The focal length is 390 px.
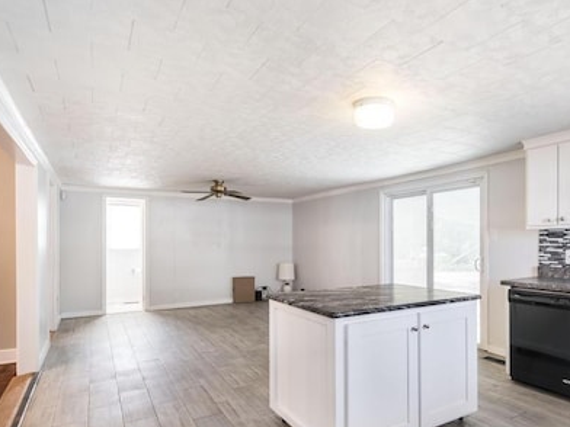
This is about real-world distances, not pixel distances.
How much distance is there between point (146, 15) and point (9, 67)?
3.77 feet

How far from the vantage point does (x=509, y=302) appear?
3264 millimetres

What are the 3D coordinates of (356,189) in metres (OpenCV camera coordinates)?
(1.29, -0.40, 6.70)

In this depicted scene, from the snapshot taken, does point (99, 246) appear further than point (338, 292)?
Yes

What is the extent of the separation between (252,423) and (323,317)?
1146mm

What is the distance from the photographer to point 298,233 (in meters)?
8.65

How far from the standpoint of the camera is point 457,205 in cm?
475

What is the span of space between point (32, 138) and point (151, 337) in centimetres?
275

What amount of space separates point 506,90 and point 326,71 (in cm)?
120

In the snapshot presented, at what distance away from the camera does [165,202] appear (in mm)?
7903

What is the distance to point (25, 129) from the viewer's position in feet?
12.6

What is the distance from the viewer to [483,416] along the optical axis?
2.62 m

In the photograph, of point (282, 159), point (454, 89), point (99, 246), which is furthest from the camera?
point (99, 246)

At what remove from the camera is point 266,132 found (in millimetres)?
3642

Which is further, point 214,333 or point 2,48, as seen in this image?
point 214,333

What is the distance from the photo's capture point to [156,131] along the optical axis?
12.4 ft

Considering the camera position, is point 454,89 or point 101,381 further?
point 101,381

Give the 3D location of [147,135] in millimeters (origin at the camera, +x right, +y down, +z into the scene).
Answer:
(-1204, -693, 3922)

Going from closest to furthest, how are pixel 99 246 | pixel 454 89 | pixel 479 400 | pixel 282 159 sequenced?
pixel 454 89 → pixel 479 400 → pixel 282 159 → pixel 99 246

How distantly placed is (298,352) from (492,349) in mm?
2740

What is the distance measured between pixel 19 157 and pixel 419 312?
3.78 metres

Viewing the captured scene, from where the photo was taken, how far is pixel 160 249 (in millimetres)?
7813

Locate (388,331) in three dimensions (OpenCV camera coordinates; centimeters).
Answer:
(64, 72, 226)
